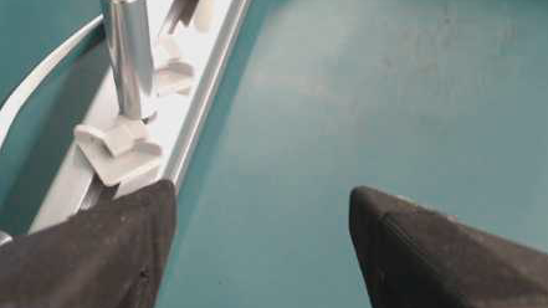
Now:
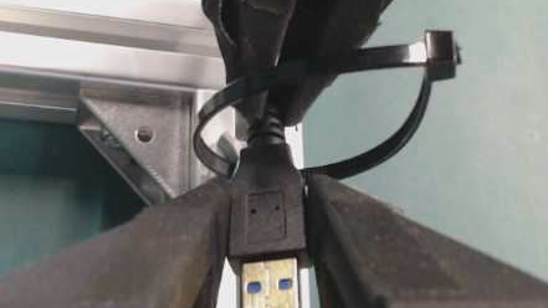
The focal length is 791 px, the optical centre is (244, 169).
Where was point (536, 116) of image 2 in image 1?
out of view
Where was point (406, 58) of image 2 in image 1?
out of view
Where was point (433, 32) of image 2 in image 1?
out of view
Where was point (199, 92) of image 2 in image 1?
out of view
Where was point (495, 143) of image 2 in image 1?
out of view
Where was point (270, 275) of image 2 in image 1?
out of view
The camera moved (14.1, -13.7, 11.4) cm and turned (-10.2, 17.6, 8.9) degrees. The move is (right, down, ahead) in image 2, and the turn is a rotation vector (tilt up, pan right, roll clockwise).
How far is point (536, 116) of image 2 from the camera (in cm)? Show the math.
Match in image 1: out of view, so can't triangulate
Depth by eye ≈ 26.6 cm
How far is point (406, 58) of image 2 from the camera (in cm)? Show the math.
Match in image 1: out of view, so can't triangulate
Depth by eye ≈ 14.3 cm
